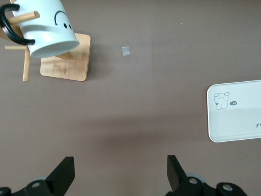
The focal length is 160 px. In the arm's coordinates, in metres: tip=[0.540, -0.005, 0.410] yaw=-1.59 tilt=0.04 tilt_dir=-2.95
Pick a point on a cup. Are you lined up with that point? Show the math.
Cup: at (45, 29)
Going straight down, the gripper lands at: (128, 103)
Offset right in the picture ≈ -0.132 m
Offset up in the picture ≈ 0.171 m
Picture right, in the arm's axes = (cos(yaw), sin(yaw)) = (cos(-1.59), sin(-1.59)) = (-0.019, -1.000)
Picture up, in the arm's axes = (-sin(yaw), cos(yaw)) = (1.000, -0.019)
Move = offset right * picture right + offset up * picture up = -0.132 * (-0.019, -1.000) + 0.171 * (1.000, -0.019) = (0.174, 0.129) m
Goal = tip + move = (0.540, -0.005) + (0.174, 0.129) = (0.714, 0.124) m
Distance to move = sqrt(0.174^2 + 0.129^2) = 0.217 m
Lined up (within 0.02 m)? 0.217 >= 0.02, so no
